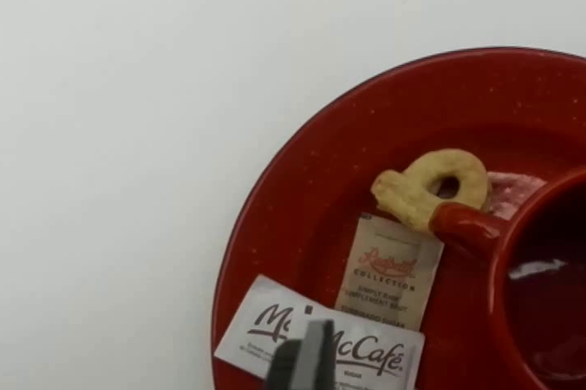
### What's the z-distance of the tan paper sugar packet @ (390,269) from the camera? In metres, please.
The tan paper sugar packet @ (390,269) sits about 0.280 metres away.

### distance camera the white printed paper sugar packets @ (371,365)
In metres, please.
Somewhere near 0.268 metres.

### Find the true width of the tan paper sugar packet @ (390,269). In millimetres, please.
That'd be about 42 millimetres.

